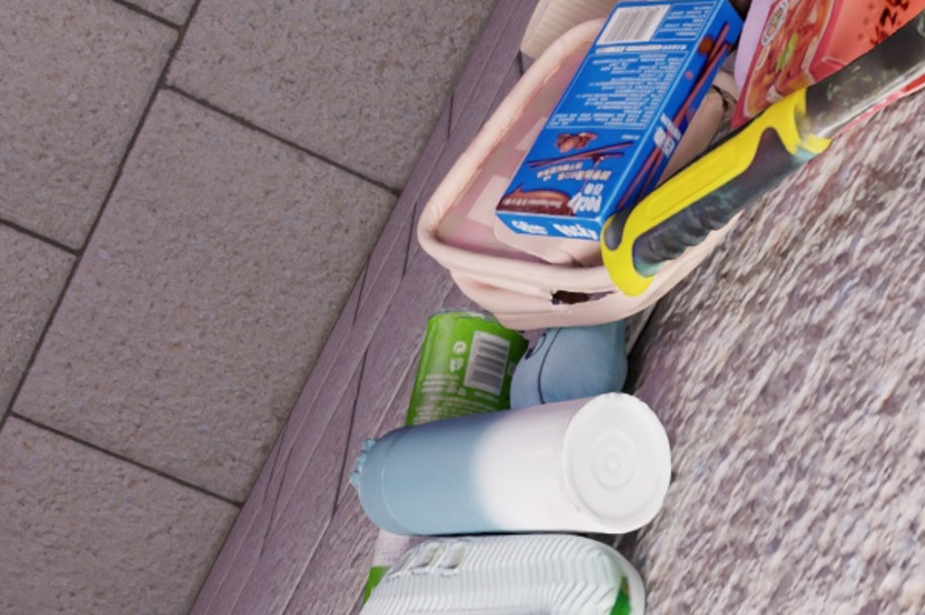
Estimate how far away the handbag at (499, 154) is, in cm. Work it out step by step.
Edges: (709, 92), (525, 332)
Physical span parallel to the image plane ≈ 17.6 cm
Span in pixels = √((709 - 525)² + (332 - 92)²) = 302 px
Focal length ≈ 1410 px
Distance from the camera = focal length × physical span / span in pixels = 1410 × 17.6 / 302 = 82.2 cm
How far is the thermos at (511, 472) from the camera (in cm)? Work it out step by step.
Edges: (353, 468), (671, 464)
Physical span parallel to the image plane ≈ 16.5 cm
Span in pixels = √((671 - 353)² + (468 - 464)²) = 318 px
Distance from the camera = focal length × physical span / span in pixels = 1410 × 16.5 / 318 = 73.2 cm
